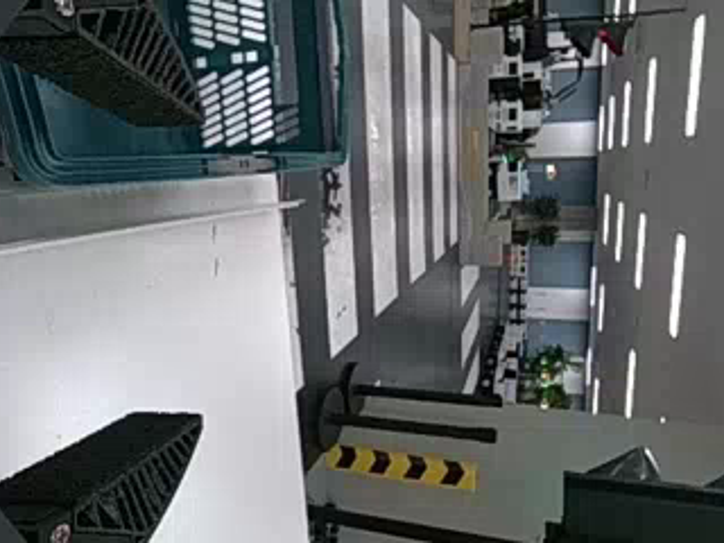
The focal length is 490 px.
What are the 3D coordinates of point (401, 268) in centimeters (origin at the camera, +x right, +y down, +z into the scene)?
(32.4, -2.7, 395.1)

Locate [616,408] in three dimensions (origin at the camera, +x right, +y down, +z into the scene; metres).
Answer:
(4.836, 2.606, 9.026)

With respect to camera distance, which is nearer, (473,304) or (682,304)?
(682,304)

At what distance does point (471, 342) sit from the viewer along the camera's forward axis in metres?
7.961

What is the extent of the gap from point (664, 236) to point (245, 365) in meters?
7.153

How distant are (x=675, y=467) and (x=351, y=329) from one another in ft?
5.995

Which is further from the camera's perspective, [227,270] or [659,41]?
[659,41]

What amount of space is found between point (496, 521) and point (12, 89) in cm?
264.9

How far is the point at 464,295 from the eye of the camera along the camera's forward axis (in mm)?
7124

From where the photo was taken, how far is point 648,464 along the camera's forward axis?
1644 millimetres

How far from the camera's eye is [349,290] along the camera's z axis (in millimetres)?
2889

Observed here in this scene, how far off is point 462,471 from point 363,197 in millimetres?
1662

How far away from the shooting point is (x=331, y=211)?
2.624m

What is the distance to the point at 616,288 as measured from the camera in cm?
969.2

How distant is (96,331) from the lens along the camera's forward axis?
390mm

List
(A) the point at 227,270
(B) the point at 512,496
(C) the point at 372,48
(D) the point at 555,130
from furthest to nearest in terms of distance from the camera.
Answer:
1. (D) the point at 555,130
2. (C) the point at 372,48
3. (B) the point at 512,496
4. (A) the point at 227,270

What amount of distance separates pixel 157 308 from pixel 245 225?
159 mm

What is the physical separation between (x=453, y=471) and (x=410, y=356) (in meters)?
1.942

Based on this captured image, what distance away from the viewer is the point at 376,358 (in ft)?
11.204

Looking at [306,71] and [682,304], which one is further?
[682,304]

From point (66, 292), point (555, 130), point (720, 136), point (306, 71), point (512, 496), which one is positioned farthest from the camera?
point (555, 130)

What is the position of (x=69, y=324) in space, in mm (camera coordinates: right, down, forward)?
(-213, 39, 368)

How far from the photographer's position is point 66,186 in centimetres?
18.4
